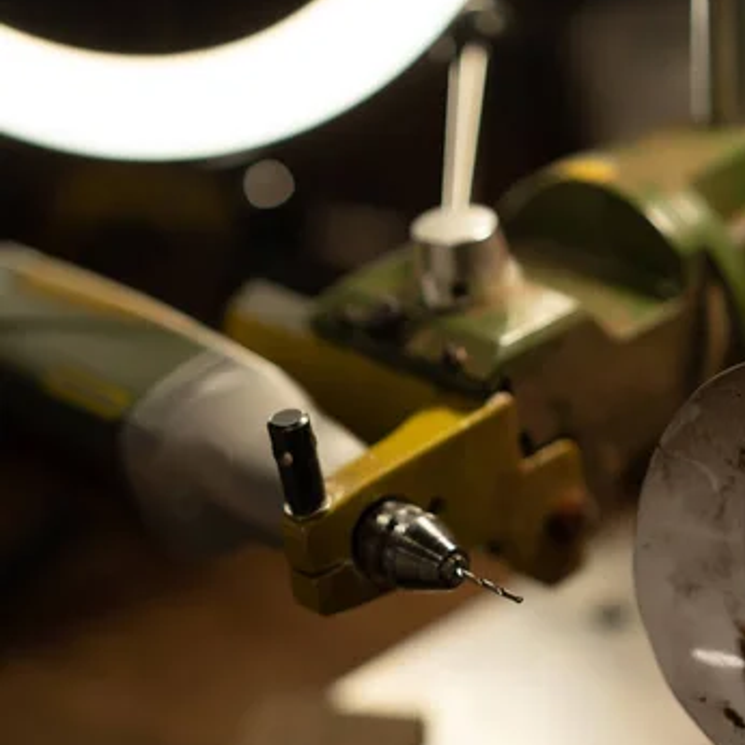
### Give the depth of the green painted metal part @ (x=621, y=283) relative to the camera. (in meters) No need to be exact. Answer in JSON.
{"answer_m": 0.55}

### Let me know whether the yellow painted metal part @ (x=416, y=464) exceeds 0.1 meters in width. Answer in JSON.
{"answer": false}

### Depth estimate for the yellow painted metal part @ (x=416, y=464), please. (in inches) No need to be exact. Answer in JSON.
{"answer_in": 20}

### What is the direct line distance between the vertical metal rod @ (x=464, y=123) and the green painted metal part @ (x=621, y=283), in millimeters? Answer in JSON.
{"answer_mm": 53}

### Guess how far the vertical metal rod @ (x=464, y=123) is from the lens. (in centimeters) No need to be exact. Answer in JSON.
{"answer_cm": 56}

